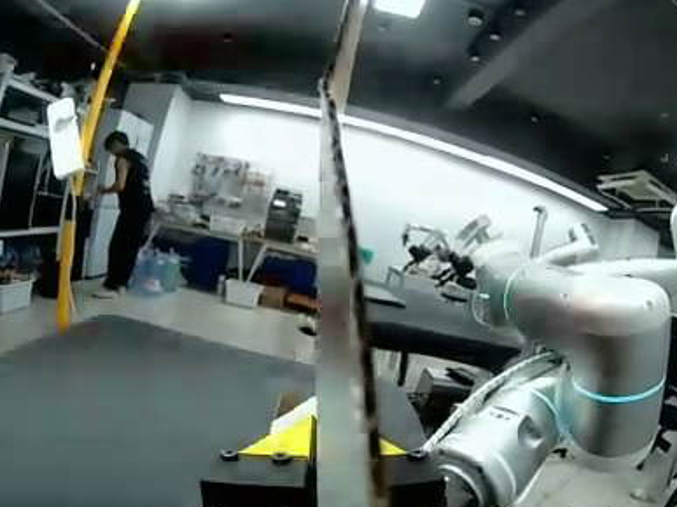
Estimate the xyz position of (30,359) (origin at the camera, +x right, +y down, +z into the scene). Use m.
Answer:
(-0.472, 0.151, 0.403)

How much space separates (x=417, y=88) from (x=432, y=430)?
164.13 inches

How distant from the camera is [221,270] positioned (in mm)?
4343

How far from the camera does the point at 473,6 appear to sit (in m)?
2.568

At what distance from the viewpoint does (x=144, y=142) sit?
399.9 centimetres

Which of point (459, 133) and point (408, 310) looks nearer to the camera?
point (408, 310)

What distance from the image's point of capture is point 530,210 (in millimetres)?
5092

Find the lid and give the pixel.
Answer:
(340,275)

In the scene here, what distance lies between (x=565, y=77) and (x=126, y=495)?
4.334 metres

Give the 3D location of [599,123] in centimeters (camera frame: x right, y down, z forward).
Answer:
(328.9, -172.1, 361.9)

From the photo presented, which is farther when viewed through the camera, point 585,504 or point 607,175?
point 607,175

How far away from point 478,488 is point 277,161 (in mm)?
4927

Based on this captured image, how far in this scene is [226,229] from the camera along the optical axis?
438.8 cm

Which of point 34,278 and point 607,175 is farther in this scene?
point 607,175

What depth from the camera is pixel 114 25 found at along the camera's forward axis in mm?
3118

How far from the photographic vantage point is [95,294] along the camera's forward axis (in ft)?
9.696

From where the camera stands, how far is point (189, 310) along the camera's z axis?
3304 mm

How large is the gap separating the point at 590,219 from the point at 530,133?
1.964 meters
